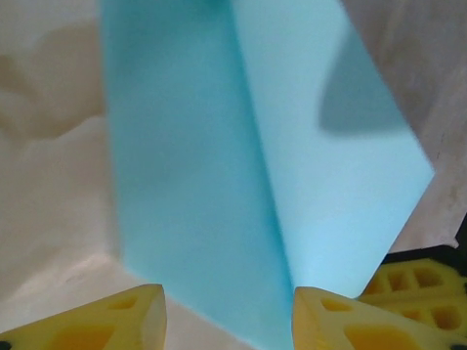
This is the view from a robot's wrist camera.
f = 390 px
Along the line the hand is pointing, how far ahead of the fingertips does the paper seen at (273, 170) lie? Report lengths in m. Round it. ~0.06 m
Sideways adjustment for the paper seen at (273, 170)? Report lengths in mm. 16 mm to the right
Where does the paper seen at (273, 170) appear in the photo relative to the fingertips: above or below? above
